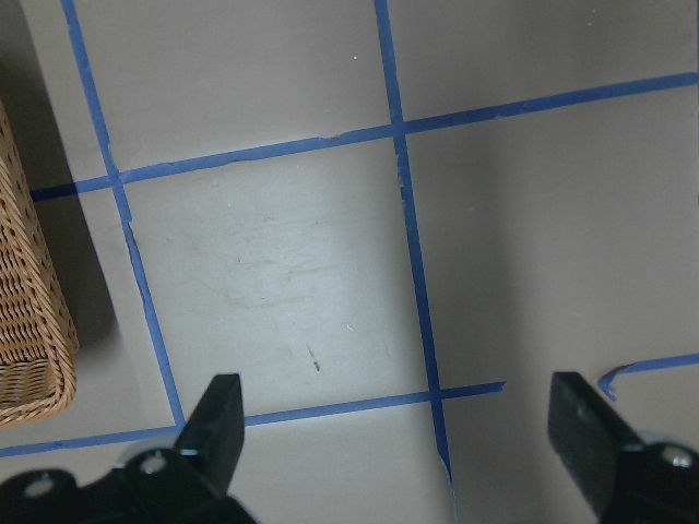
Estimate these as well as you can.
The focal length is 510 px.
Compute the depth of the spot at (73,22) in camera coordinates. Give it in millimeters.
Approximately 398 mm.
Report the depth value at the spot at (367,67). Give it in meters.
Roughly 0.399 m.
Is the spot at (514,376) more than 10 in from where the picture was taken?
Yes
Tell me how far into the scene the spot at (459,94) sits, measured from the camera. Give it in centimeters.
Around 40.2 cm.
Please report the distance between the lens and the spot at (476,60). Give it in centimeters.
Close to 39.6 cm.
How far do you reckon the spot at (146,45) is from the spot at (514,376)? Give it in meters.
Estimated: 0.413 m.
